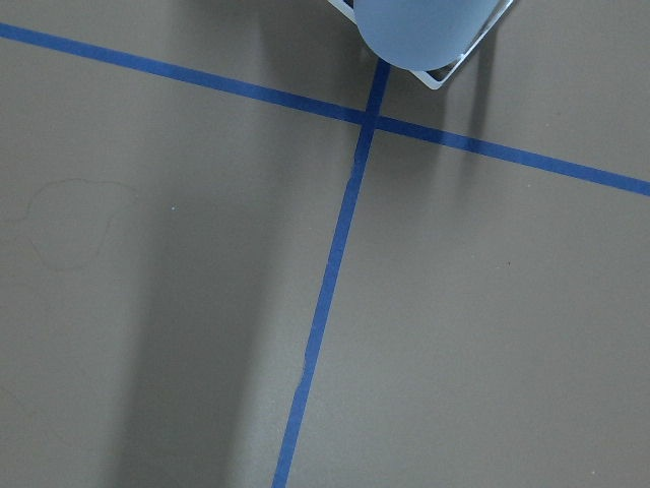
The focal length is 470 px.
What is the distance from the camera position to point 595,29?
343 mm

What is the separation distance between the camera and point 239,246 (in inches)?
13.71

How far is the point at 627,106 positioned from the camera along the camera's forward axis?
345 mm

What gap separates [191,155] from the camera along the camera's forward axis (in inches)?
13.61

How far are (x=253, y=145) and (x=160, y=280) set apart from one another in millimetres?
121

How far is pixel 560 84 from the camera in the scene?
1.130 feet

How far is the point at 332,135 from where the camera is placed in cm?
34.6

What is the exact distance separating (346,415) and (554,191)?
0.228 m

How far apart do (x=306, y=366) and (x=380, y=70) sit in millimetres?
226

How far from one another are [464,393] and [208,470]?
0.202 meters

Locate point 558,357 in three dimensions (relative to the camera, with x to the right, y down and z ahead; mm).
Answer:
(175, 86, 352)

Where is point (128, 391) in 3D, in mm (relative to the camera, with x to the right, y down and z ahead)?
(-148, 113, 352)

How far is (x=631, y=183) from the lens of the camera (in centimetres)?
34.7

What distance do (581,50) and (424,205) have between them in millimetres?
162

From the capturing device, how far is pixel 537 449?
354 millimetres

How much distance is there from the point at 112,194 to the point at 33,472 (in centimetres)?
22.0

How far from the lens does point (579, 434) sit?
13.93 inches

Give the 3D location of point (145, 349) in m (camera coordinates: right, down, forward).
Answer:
(-0.134, 0.080, 0.351)
